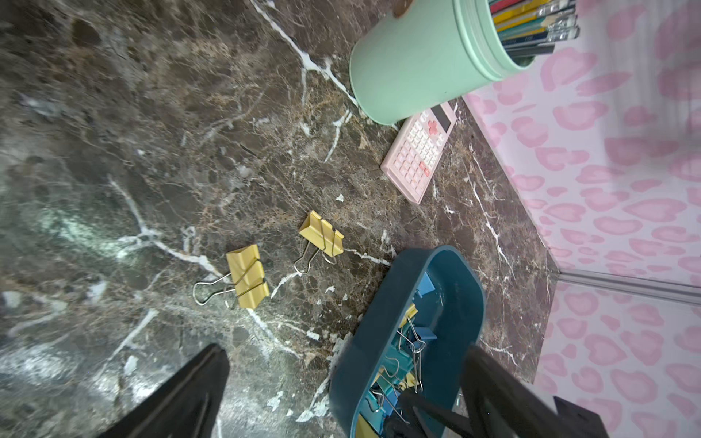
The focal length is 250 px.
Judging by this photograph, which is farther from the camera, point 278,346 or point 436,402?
point 436,402

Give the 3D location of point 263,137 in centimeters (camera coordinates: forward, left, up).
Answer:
(24.2, 7.8, 7.5)

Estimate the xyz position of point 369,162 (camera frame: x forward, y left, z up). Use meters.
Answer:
(0.317, -0.035, 0.068)

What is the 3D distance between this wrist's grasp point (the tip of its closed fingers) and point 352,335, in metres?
0.229

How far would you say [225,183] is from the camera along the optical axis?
22.5 centimetres

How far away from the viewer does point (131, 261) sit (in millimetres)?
189

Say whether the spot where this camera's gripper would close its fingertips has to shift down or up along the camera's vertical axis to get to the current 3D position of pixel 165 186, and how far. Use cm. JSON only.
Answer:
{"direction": "up", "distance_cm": 7.5}

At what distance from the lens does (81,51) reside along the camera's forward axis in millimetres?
172

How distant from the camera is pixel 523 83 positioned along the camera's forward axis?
1.288 feet

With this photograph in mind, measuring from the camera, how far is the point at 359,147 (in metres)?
0.307

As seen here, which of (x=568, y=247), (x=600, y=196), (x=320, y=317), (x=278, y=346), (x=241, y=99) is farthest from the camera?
(x=568, y=247)

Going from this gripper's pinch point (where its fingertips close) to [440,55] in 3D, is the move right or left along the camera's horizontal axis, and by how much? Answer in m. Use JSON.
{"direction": "right", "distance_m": 0.085}

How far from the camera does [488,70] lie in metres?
0.206

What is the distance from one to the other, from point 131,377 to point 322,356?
173mm

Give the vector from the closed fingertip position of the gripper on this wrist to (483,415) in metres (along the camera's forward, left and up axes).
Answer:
(-0.012, -0.048, -0.013)

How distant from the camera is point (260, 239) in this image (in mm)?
243

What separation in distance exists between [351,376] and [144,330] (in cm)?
19.3

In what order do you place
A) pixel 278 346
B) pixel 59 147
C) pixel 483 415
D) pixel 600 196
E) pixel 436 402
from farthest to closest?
1. pixel 600 196
2. pixel 436 402
3. pixel 278 346
4. pixel 59 147
5. pixel 483 415

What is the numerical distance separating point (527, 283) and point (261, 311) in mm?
633

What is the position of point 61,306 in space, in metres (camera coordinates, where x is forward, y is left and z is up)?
(0.169, 0.194, -0.057)

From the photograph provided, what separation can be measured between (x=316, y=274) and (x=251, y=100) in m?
0.180

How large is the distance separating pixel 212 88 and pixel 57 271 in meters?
0.171

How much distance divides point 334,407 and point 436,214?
28.5 cm

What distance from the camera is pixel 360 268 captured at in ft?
1.020

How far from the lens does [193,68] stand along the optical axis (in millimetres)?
209

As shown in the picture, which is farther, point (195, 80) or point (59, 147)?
point (195, 80)
